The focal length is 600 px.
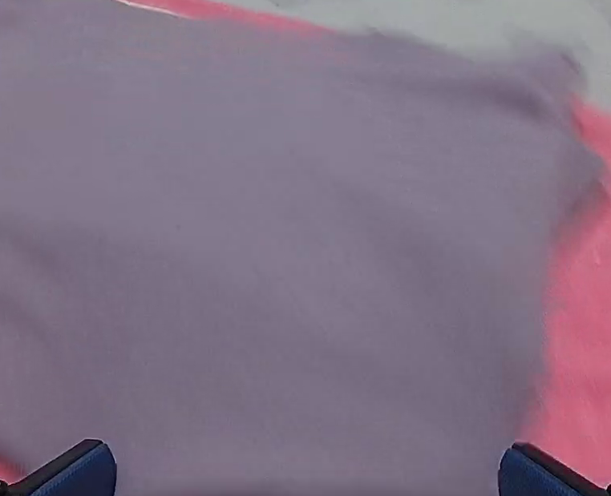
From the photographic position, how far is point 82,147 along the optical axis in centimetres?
24.7

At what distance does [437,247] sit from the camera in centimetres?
19.6

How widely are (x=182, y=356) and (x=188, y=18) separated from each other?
249 millimetres

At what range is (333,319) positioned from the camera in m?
0.180

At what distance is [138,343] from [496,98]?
194mm

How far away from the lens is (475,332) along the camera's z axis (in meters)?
0.173

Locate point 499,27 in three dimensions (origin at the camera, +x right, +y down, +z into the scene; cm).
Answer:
(12.9, -15.1, 37.1)

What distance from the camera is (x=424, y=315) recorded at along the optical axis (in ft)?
0.583

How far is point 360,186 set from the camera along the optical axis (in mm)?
221

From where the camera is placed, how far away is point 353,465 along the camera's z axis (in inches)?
6.06

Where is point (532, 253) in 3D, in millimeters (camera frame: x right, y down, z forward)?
(76, 1, 192)

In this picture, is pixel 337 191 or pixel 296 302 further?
pixel 337 191

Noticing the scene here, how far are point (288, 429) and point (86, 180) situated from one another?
0.435 feet

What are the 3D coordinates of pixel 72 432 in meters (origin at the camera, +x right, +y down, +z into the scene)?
(-0.069, 0.053, 0.162)

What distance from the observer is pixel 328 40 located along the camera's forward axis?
326 millimetres

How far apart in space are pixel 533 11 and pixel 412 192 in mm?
265

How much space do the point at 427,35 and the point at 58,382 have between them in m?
0.295

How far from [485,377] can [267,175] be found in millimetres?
113

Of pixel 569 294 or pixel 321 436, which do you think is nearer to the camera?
pixel 321 436

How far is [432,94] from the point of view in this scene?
0.274 metres

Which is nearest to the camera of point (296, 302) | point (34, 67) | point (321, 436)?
point (321, 436)

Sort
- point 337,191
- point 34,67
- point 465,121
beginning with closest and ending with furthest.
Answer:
point 337,191 → point 465,121 → point 34,67

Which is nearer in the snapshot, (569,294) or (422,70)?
(569,294)
